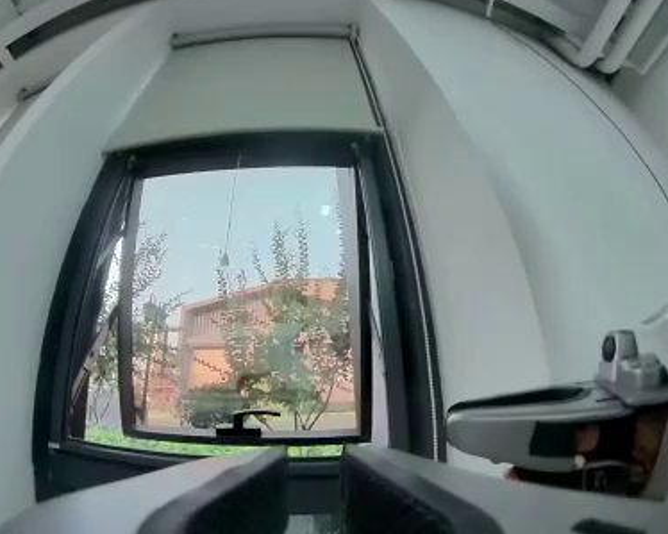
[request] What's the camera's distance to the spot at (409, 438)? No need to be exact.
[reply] 15 inches
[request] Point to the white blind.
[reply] (240, 84)
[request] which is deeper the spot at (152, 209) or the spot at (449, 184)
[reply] the spot at (152, 209)
